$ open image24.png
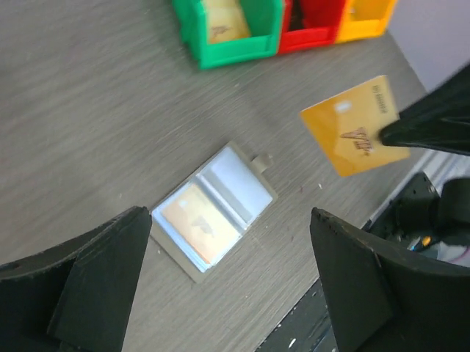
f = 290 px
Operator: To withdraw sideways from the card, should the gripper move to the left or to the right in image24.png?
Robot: Left
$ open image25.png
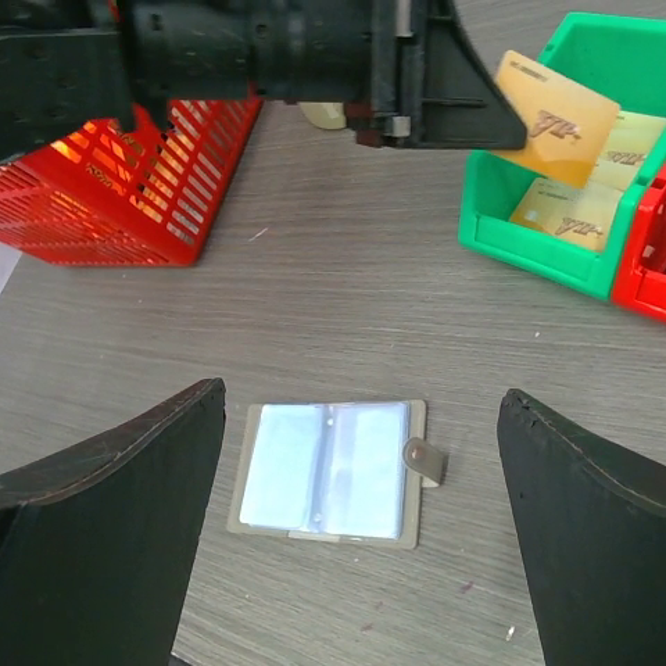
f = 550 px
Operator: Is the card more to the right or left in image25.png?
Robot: Right
